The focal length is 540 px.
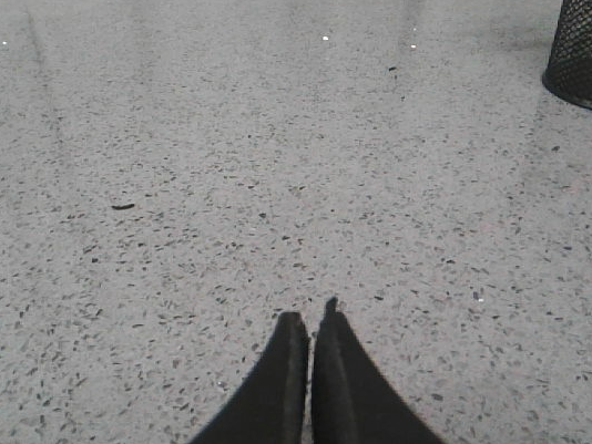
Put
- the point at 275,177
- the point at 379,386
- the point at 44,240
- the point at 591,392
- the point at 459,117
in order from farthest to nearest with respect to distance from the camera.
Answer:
the point at 459,117, the point at 275,177, the point at 44,240, the point at 591,392, the point at 379,386

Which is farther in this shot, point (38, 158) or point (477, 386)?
point (38, 158)

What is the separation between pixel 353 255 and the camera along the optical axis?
0.676 feet

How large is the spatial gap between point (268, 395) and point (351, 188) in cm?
16.8

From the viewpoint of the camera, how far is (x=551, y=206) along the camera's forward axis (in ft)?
0.74

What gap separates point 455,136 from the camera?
0.28 m

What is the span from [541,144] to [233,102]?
170 mm

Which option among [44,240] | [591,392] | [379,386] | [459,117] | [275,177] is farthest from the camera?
[459,117]

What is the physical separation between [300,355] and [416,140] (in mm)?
202

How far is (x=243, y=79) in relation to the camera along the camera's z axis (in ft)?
1.14

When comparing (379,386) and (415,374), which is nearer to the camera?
(379,386)

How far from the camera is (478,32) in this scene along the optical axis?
16.01 inches

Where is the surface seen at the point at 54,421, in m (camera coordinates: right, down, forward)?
(-0.066, 0.055, 0.157)

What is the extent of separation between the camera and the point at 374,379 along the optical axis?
0.284 feet

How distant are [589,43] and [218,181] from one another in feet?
0.70

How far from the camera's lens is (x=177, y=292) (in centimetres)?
19.4

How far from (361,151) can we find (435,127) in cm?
4.7

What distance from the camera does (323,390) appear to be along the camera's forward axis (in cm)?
9.4

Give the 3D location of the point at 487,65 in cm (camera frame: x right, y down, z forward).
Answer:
(12.6, -10.3, 35.3)

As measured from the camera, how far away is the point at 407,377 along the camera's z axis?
0.534ft

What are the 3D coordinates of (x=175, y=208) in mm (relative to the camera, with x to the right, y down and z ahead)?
(-51, -6, 235)

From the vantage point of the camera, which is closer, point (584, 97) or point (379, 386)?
point (379, 386)

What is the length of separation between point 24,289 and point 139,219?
0.05 metres
